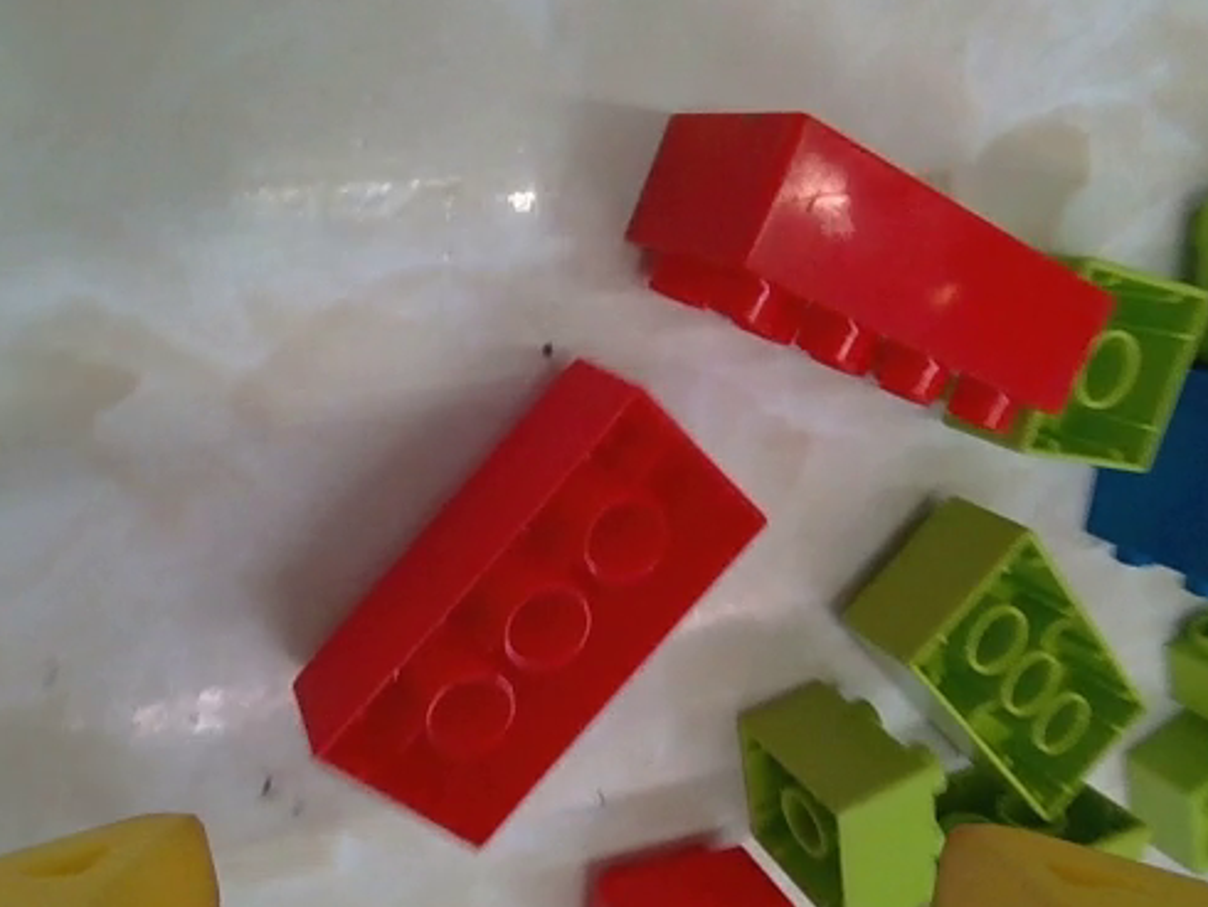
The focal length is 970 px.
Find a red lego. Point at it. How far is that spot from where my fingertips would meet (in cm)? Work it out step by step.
Where the fingertips would meet: pixel (576, 869), depth: about 9.4 cm
Red lego: pixel (597, 521), depth: about 13.1 cm
Forward = object depth - fingertip depth = 13.1 - 9.4 = 3.7 cm
Right of the fingertips: about 0.3 cm
Down from the fingertips: about -3.4 cm
Distance = sqrt(forward^2 + right^2 + down^2) = sqrt(3.7^2 + 0.3^2 + (-3.4)^2) = 5.0 cm
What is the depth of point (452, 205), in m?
0.130
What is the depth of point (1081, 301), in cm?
13.8
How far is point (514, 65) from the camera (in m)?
0.127
